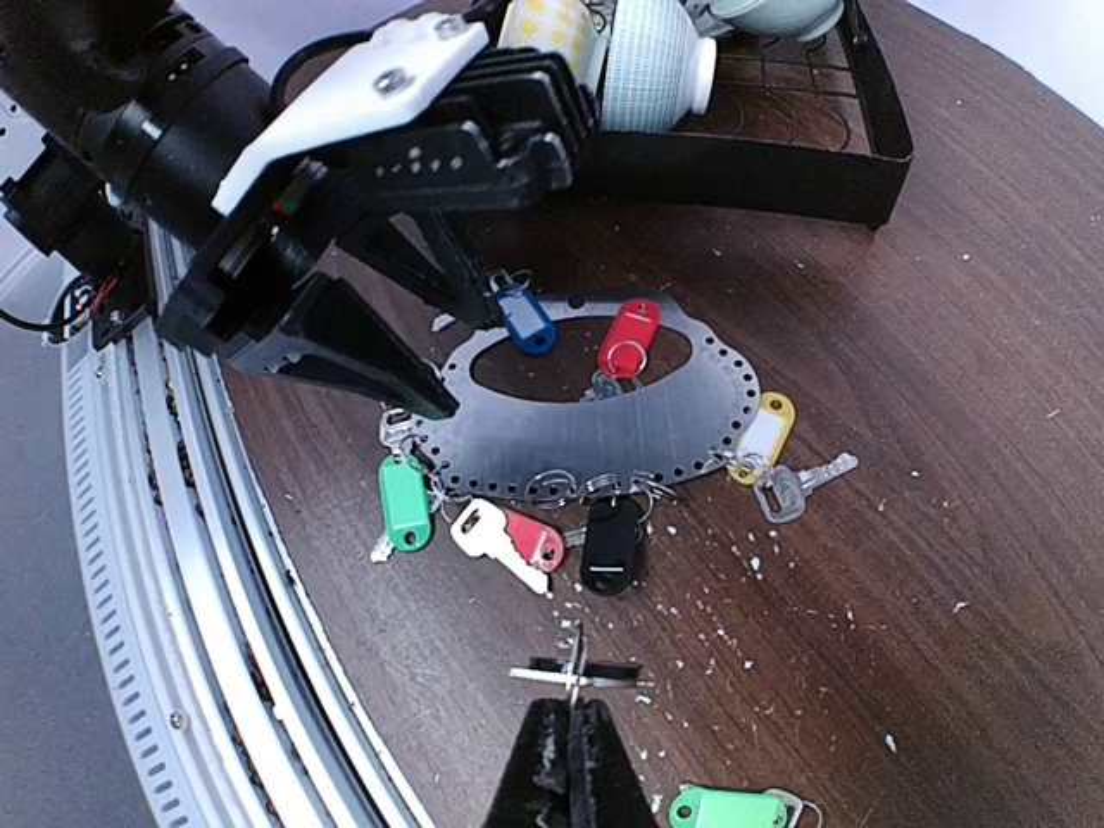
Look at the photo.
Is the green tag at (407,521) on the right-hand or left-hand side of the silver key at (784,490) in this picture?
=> Left
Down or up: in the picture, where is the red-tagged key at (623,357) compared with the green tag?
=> Up
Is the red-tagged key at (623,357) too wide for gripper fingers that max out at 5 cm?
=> No
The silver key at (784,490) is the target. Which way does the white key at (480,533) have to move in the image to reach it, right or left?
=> Right
